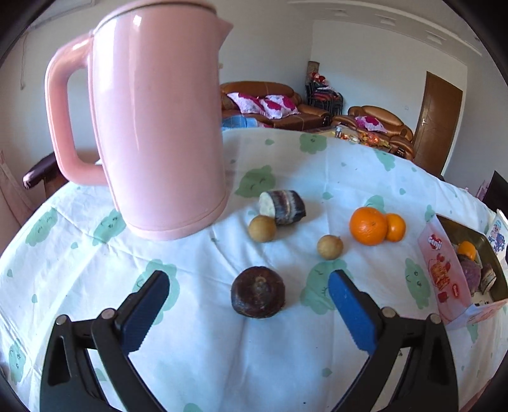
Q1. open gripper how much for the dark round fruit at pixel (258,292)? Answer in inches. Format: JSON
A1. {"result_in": 1.5}

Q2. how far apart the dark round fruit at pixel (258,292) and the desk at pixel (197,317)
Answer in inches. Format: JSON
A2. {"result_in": 2.0}

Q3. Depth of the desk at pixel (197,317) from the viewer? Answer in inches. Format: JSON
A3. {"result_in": 5.1}

